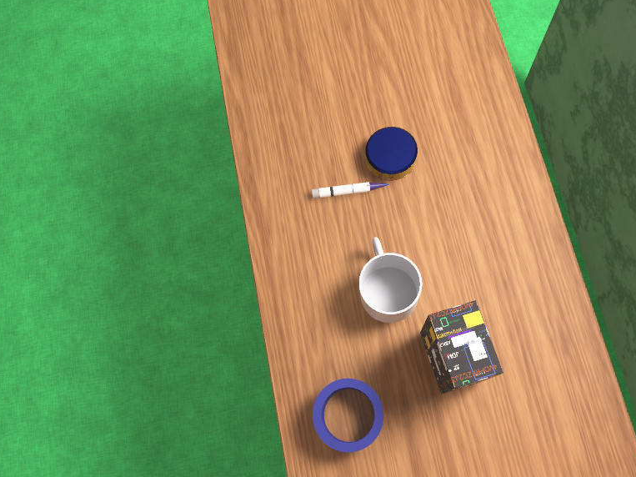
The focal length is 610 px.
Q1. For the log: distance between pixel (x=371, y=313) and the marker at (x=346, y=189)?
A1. 21.0 centimetres

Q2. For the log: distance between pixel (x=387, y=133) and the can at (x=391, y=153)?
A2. 3.8 centimetres

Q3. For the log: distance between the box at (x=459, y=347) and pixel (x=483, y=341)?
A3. 3.0 centimetres

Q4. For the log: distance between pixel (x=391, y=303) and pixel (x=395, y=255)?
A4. 9.4 centimetres

